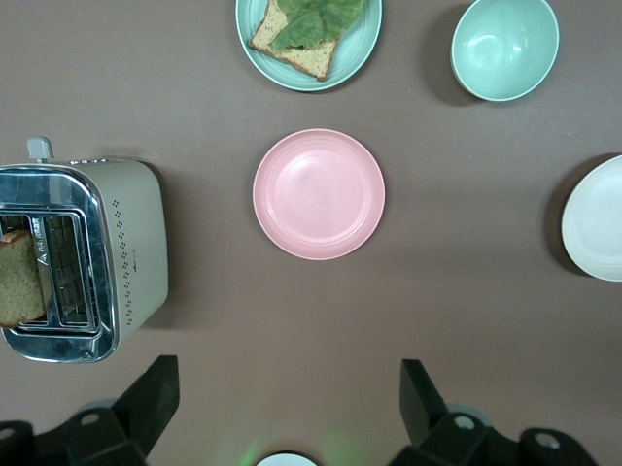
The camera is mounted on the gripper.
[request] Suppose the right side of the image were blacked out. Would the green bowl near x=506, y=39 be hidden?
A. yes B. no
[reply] A
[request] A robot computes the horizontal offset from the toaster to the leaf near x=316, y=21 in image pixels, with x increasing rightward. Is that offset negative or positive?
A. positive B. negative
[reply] A
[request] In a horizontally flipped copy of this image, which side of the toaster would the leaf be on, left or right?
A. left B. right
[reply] A
